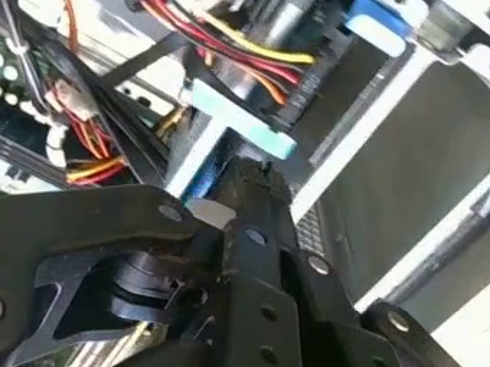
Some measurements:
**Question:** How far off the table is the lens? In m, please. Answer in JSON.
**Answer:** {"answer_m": 0.152}

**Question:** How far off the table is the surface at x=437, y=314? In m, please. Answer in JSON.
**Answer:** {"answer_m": 0.000}

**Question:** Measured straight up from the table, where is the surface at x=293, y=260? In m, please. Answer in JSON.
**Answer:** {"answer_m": 0.050}

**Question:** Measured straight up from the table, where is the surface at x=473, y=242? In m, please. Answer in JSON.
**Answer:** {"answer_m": 0.000}

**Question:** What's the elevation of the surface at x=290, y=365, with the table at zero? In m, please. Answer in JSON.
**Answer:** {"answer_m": 0.096}

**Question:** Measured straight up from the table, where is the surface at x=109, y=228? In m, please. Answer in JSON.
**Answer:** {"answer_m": 0.071}

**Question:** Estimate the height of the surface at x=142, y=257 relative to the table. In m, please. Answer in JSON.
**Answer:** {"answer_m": 0.067}

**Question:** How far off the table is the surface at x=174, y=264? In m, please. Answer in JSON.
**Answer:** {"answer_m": 0.064}

